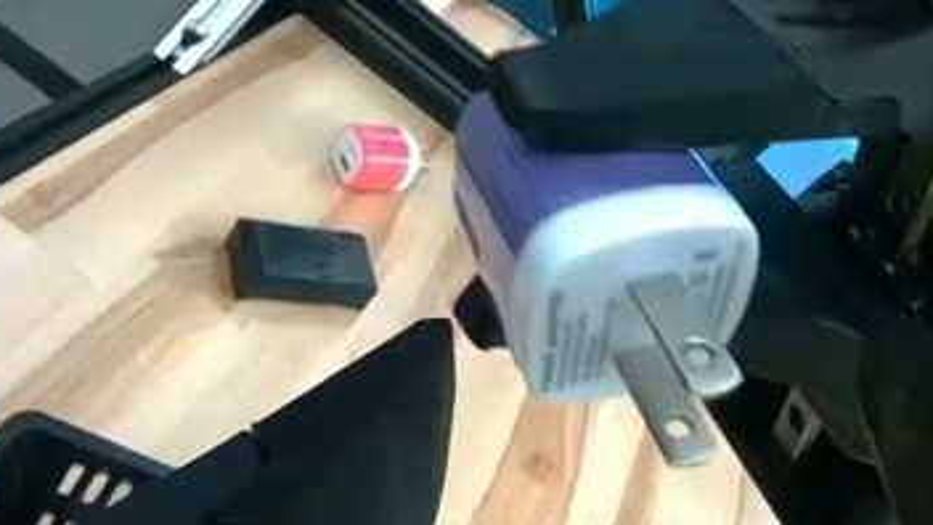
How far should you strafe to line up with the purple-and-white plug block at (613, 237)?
left: 0.9cm

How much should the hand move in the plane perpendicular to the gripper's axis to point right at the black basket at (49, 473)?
left: 16.5cm, down: 9.8cm

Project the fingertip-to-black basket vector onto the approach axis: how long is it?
roughly 10.5cm

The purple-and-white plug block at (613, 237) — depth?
roughly 9.5cm

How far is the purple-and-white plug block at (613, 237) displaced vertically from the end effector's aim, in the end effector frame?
up: 2.0cm

